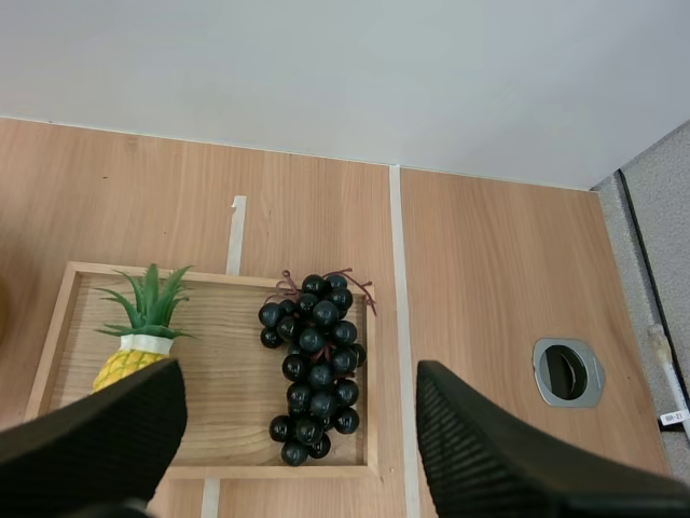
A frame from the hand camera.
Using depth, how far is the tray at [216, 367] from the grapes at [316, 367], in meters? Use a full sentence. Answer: A straight line from the tray at [216, 367] to the grapes at [316, 367] would be 0.090 meters long.
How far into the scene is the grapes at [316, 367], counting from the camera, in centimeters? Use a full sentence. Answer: Seen from the camera, the grapes at [316, 367] lies at a depth of 32.4 centimeters.
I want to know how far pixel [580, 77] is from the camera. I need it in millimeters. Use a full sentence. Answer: The z-distance from the camera to pixel [580, 77] is 355 millimeters.
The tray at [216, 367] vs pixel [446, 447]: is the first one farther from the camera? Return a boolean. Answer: true
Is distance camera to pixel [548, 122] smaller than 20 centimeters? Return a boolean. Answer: false
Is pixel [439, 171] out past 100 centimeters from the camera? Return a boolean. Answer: false
